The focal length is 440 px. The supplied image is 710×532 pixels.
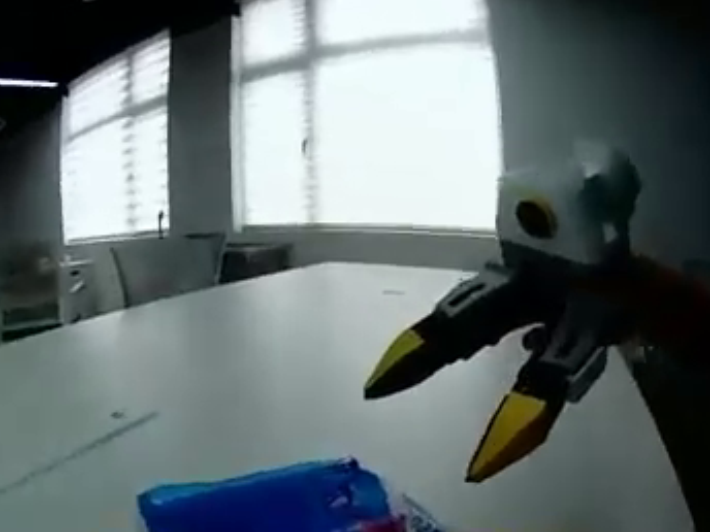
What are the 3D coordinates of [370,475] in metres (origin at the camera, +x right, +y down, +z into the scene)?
(0.010, 0.115, 0.222)

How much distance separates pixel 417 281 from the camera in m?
1.492

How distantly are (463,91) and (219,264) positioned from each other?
1607 millimetres

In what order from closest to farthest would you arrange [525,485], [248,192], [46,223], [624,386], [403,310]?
[525,485], [624,386], [403,310], [248,192], [46,223]

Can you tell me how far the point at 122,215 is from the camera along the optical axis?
343.3cm

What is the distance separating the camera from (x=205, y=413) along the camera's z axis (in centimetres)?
46.8

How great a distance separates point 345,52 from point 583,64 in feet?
4.528

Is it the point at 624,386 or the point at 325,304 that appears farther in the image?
the point at 325,304

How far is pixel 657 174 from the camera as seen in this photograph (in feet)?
5.934

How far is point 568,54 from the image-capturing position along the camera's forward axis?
76.42 inches

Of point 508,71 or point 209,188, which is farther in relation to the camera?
point 209,188

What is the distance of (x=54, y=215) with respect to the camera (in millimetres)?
3715

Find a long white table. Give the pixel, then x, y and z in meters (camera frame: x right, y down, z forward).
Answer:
(186,417), at (-0.193, 0.170, 0.454)

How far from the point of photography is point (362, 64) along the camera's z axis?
2465 mm

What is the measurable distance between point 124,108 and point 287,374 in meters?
3.638

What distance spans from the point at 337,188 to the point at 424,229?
1.951ft

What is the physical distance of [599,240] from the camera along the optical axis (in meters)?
0.216

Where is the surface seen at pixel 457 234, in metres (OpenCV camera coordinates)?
(0.556, -0.184, 2.352)
